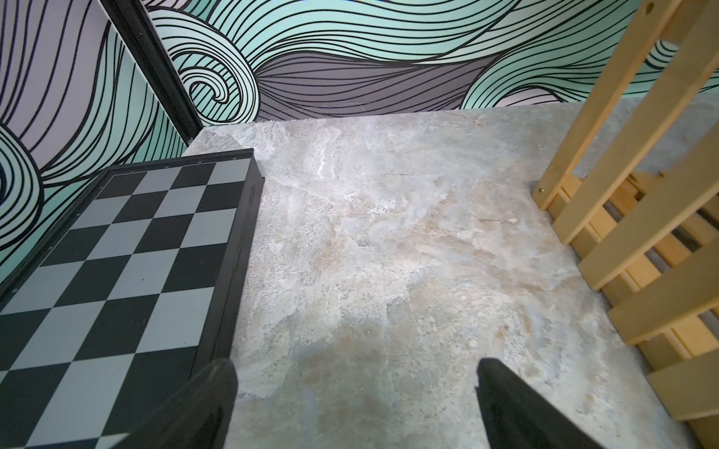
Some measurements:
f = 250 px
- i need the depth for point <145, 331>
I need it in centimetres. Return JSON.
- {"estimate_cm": 15.1}
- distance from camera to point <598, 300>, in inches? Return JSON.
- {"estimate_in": 7.1}
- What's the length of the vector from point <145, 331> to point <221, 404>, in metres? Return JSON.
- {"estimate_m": 0.104}
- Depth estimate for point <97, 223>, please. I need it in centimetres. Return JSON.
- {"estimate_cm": 21.5}
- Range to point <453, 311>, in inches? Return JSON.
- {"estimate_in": 7.2}
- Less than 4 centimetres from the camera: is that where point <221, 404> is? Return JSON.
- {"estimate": false}
